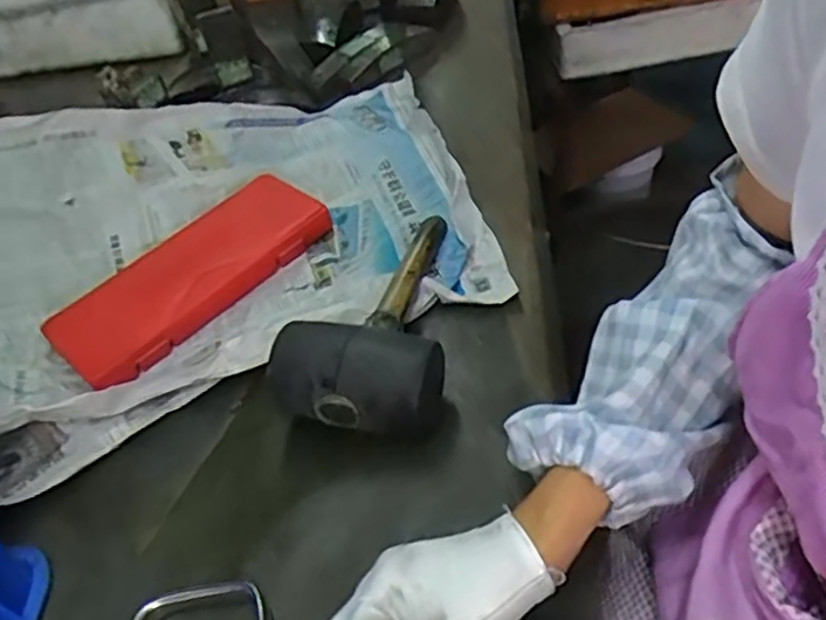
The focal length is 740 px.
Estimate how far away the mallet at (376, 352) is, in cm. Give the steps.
Edge pixels: (423, 221), (422, 435)
Physical span ≈ 16.8 cm
Span in pixels = √((423 - 422)² + (435 - 221)²) = 214 px
Depth = focal length · physical span / span in pixels = 740 · 16.8 / 214 = 58.1 cm
